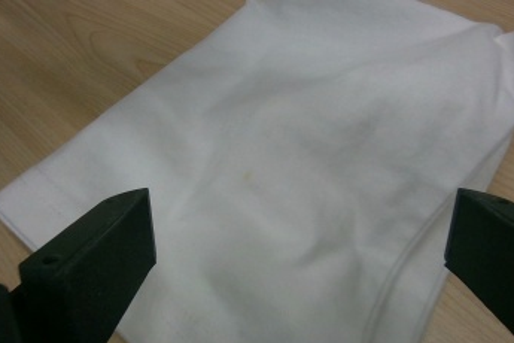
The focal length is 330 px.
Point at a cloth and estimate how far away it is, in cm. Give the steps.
Position in the image: (292, 172)
Edge pixels: (15, 178), (490, 178)
Size in pixels = 490 - 15 = 475 px
Actual size ≈ 23.2 cm
Distance from the camera = focal length * actual size / size in pixels = 330 * 23.2 / 475 = 16.1 cm
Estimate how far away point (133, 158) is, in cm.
16.4
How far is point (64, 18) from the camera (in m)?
0.216
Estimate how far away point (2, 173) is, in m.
0.161
